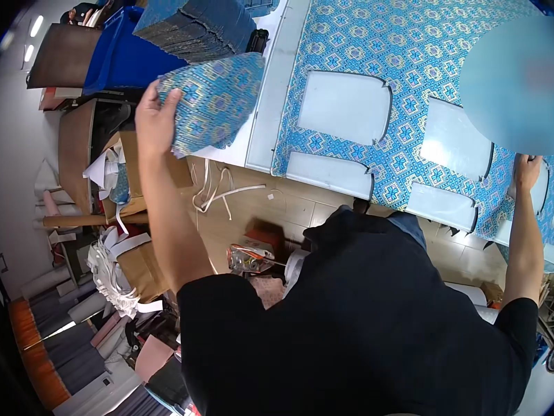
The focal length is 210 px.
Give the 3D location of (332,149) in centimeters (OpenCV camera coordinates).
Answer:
(13.0, -13.8, 47.8)

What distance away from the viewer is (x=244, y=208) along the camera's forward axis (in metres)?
1.644

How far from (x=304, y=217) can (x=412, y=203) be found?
1077mm

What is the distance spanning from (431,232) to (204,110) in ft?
4.709

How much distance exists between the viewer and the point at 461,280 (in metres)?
1.096

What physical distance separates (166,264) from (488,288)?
1946 millimetres

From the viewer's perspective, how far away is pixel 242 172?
1.602m

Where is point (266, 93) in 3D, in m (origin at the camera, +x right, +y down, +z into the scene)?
(-0.032, -0.304, 0.510)

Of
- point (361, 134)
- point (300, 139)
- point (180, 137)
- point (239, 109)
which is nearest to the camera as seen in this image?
point (180, 137)

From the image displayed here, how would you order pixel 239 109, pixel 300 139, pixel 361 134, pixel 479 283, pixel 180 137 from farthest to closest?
pixel 479 283
pixel 300 139
pixel 361 134
pixel 239 109
pixel 180 137

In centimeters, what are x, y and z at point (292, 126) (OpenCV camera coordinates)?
(3.6, -20.3, 50.0)

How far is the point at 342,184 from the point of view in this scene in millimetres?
497

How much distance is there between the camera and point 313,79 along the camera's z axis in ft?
1.508

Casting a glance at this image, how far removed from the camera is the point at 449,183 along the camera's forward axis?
385mm

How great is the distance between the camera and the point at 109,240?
160.9cm

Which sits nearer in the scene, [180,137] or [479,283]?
[180,137]

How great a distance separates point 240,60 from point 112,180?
199.1cm

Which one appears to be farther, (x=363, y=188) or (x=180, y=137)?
(x=363, y=188)

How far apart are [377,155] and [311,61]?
0.291 metres

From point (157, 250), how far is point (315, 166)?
0.397m

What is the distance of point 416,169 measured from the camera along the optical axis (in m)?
0.416

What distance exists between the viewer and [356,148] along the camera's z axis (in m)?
0.457

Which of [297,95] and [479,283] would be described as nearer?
[297,95]
